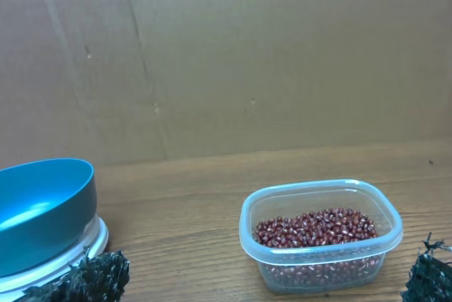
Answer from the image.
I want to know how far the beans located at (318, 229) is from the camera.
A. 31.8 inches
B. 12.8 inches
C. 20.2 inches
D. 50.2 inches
B.
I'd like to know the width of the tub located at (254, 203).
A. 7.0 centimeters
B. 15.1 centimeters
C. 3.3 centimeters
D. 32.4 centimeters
B.
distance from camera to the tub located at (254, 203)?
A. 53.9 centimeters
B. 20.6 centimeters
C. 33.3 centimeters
C.
